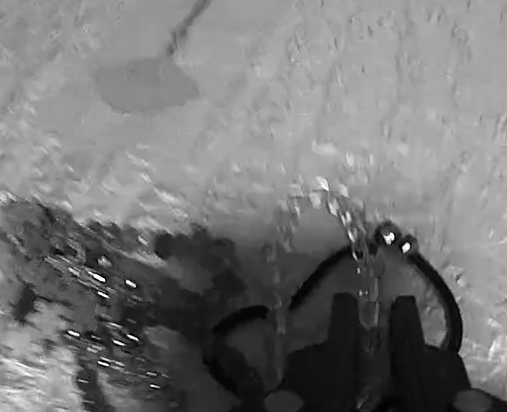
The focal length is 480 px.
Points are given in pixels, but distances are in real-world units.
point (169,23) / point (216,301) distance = 0.183 m
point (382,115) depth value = 0.183 m
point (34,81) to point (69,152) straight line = 0.082 m
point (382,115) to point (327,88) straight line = 0.029 m
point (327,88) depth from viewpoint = 0.200 m
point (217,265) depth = 0.151 m
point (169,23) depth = 0.264 m
